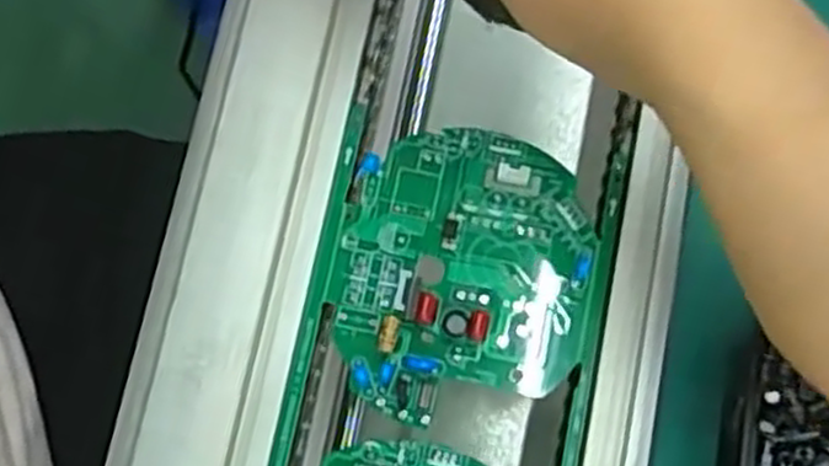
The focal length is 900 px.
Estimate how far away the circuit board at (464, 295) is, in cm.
29.4
